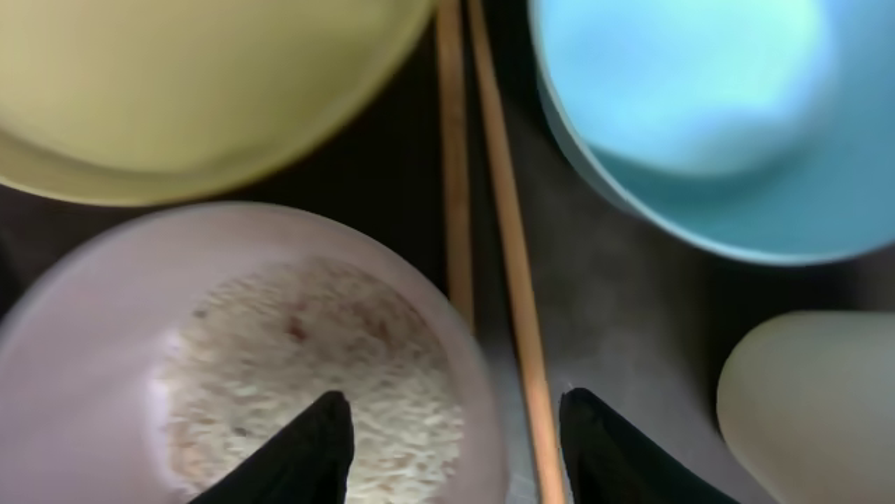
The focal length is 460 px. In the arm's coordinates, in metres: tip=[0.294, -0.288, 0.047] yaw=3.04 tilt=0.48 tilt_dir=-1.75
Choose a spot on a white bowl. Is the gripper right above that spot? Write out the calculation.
White bowl: at (84, 322)
Going straight down, the gripper lands at: (442, 373)
Offset right in the picture ≈ -0.099 m
Offset up in the picture ≈ 0.014 m
Picture right, in the arm's axes = (cos(yaw), sin(yaw)) = (cos(3.04), sin(3.04)) = (-0.995, 0.101)
Picture up, in the arm's axes = (-sin(yaw), cos(yaw)) = (-0.101, -0.995)
Move = offset right * picture right + offset up * picture up = -0.099 * (-0.995, 0.101) + 0.014 * (-0.101, -0.995) = (0.097, -0.024) m
New position = tip + move = (0.294, -0.288) + (0.097, -0.024) = (0.391, -0.312) m
Distance to move = sqrt(0.097^2 + (-0.024)^2) = 0.100 m
Lined up (within 0.02 m)? 0.100 >= 0.02, so no
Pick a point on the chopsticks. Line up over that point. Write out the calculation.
Chopsticks: at (508, 214)
Going straight down, the gripper lands at: (442, 373)
Offset right in the picture ≈ 0.019 m
Offset up in the picture ≈ 0.046 m
Picture right, in the arm's axes = (cos(yaw), sin(yaw)) = (cos(3.04), sin(3.04)) = (-0.995, 0.101)
Picture up, in the arm's axes = (-sin(yaw), cos(yaw)) = (-0.101, -0.995)
Move = offset right * picture right + offset up * picture up = 0.019 * (-0.995, 0.101) + 0.046 * (-0.101, -0.995) = (-0.024, -0.044) m
New position = tip + move = (0.294, -0.288) + (-0.024, -0.044) = (0.270, -0.332) m
Distance to move = sqrt((-0.024)^2 + (-0.044)^2) = 0.050 m
Lined up to begin with (within 0.02 m)? 0.050 >= 0.02, so no
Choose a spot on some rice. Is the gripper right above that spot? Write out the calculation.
Rice: at (308, 349)
Going straight down, the gripper lands at: (442, 373)
Offset right in the picture ≈ -0.040 m
Offset up in the picture ≈ 0.006 m
Picture right, in the arm's axes = (cos(yaw), sin(yaw)) = (cos(3.04), sin(3.04)) = (-0.995, 0.101)
Picture up, in the arm's axes = (-sin(yaw), cos(yaw)) = (-0.101, -0.995)
Move = offset right * picture right + offset up * picture up = -0.040 * (-0.995, 0.101) + 0.006 * (-0.101, -0.995) = (0.039, -0.010) m
New position = tip + move = (0.294, -0.288) + (0.039, -0.010) = (0.333, -0.298) m
Distance to move = sqrt(0.039^2 + (-0.010)^2) = 0.040 m
Lined up (within 0.02 m)? 0.040 >= 0.02, so no
